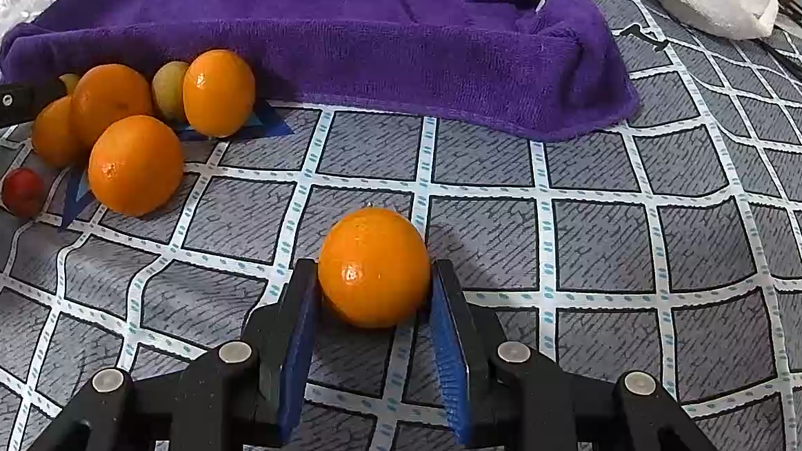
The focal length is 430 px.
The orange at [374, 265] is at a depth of 0.10 m.
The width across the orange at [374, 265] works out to 0.03 m.
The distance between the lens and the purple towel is 0.23 m.
